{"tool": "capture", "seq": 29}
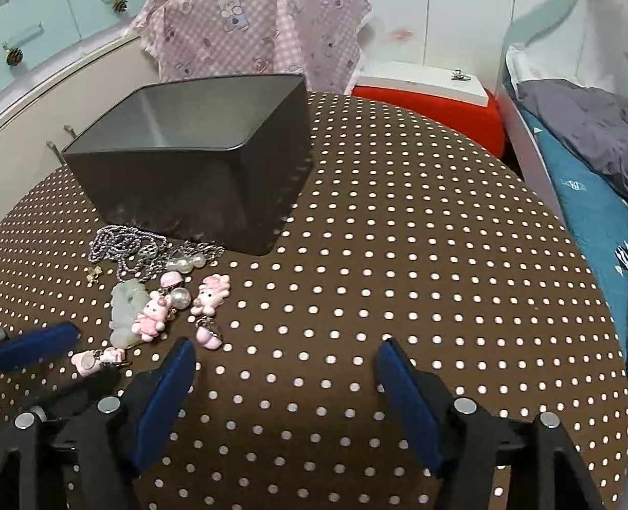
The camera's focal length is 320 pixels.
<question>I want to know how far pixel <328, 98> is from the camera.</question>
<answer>292mm or so.</answer>
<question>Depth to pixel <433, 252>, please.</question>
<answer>About 168mm.</answer>
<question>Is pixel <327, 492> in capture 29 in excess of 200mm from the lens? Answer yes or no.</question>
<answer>No.</answer>
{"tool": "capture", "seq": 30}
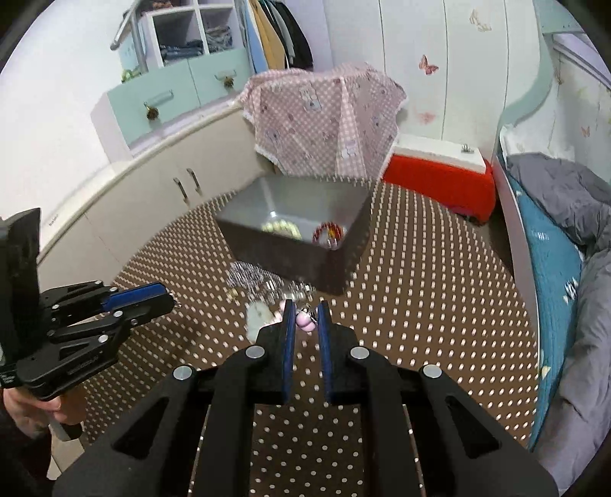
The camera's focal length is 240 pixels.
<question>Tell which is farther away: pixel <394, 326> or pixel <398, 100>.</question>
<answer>Pixel <398, 100> is the farther one.</answer>
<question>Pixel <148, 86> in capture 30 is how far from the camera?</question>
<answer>About 566mm from the camera.</answer>
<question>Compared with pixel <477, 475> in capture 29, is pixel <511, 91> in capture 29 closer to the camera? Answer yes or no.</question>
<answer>No.</answer>
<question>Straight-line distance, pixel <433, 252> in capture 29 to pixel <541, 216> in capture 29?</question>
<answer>101mm or so.</answer>
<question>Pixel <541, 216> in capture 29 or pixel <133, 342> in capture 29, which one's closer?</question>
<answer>Pixel <133, 342> in capture 29.</answer>
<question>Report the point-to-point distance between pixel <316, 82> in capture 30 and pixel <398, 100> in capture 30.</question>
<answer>625mm</answer>
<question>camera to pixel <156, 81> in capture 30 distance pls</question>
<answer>The depth is 581mm.</answer>
